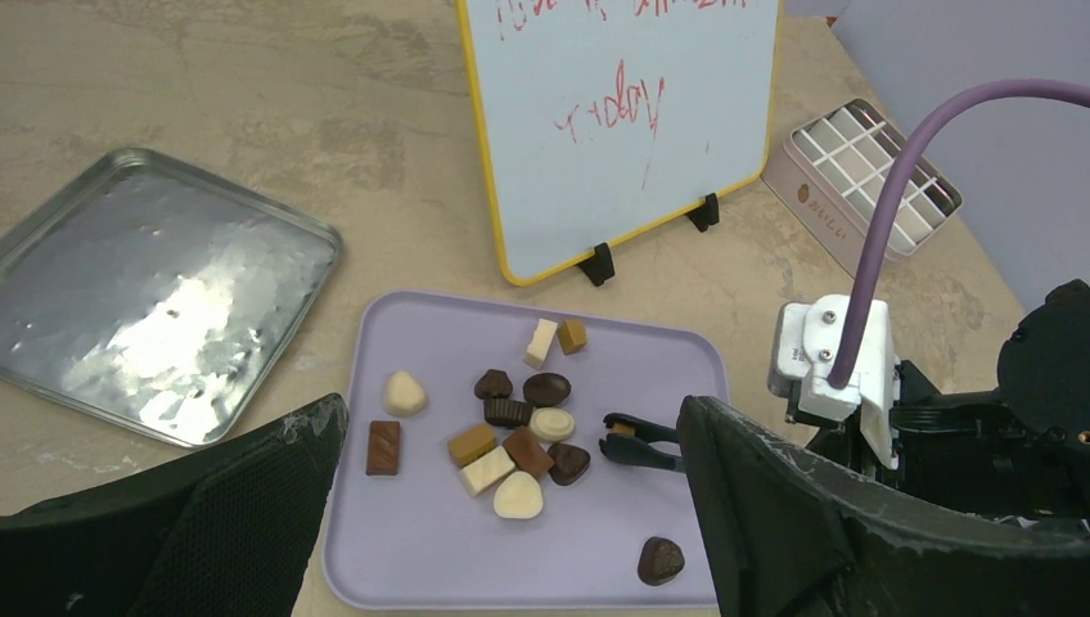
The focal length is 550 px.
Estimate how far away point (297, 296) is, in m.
0.407
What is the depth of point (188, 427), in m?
0.348
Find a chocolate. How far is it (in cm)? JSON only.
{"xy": [546, 388], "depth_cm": 41.3}
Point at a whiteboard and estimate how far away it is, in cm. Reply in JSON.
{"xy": [622, 84], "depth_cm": 43.3}
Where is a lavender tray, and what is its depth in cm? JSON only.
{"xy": [422, 553], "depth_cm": 35.6}
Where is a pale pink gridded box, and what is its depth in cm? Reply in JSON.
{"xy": [827, 170], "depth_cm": 60.2}
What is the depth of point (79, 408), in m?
0.331
